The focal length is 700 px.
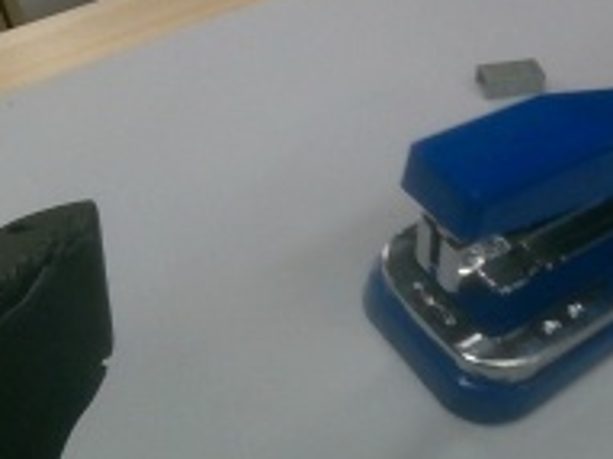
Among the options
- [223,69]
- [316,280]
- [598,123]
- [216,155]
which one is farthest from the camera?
[223,69]

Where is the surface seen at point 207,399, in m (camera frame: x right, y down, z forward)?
(-0.025, 0.042, 0.180)

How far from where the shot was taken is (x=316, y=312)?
19.6cm

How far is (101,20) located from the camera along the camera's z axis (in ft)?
1.232

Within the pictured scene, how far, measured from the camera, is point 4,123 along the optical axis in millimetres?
273

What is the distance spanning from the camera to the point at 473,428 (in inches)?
6.59

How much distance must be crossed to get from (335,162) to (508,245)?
90 mm

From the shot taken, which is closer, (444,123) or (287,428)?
(287,428)

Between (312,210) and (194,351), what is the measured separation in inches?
2.42

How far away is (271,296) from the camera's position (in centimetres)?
20.2

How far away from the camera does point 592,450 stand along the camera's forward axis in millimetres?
161

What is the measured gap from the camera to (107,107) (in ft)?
0.904

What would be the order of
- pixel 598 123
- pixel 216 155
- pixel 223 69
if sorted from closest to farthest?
pixel 598 123 < pixel 216 155 < pixel 223 69

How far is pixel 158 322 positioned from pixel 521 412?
99 mm

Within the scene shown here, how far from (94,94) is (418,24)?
14.2 centimetres

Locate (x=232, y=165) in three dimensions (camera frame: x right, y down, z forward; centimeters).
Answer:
(-2.5, -2.3, 24.5)

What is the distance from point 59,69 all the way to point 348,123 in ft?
0.537

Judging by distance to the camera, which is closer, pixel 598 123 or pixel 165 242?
pixel 598 123

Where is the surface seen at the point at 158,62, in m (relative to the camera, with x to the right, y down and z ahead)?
(-0.062, -0.071, 0.296)

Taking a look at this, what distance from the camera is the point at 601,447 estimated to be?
0.529 feet

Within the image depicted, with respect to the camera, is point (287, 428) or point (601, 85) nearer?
point (287, 428)

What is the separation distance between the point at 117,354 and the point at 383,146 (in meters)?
0.114

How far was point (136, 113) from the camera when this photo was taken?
10.66 inches
